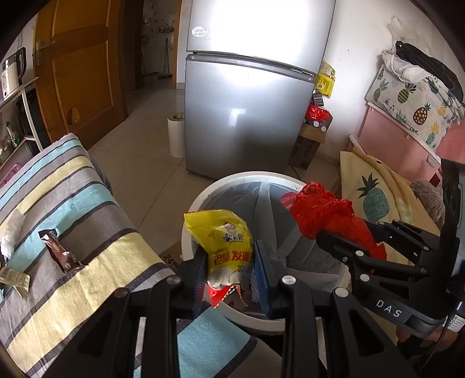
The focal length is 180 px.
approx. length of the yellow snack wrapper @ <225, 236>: 51mm
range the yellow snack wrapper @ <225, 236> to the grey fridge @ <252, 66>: 604mm
